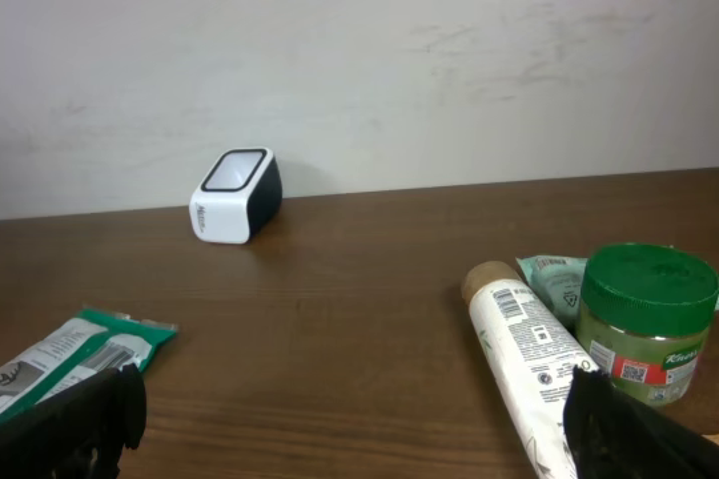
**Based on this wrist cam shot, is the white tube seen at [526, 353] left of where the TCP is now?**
No.

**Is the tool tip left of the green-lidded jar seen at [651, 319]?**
Yes.

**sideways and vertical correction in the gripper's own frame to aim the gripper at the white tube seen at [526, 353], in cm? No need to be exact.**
Right by 11 cm, down by 10 cm.

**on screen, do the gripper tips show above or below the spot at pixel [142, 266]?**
Below.

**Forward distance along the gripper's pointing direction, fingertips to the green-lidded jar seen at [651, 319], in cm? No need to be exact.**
~12 cm.

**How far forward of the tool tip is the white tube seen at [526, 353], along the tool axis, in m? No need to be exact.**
~0.13 m.

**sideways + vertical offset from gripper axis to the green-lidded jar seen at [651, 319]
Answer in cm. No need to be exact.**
Right by 17 cm, down by 7 cm.

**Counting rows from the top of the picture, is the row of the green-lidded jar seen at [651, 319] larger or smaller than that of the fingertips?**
Smaller.

